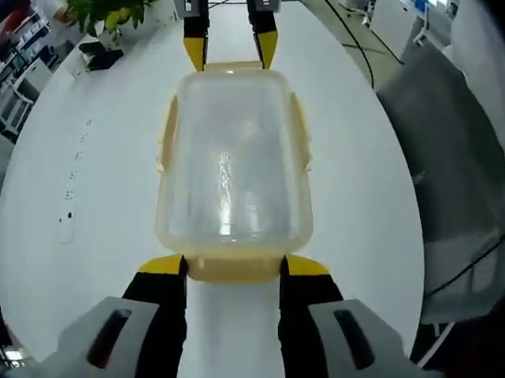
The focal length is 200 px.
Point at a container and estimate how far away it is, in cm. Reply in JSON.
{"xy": [234, 201], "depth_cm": 12.9}
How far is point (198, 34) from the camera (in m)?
0.156
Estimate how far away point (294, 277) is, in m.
0.082
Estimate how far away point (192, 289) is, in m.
0.196
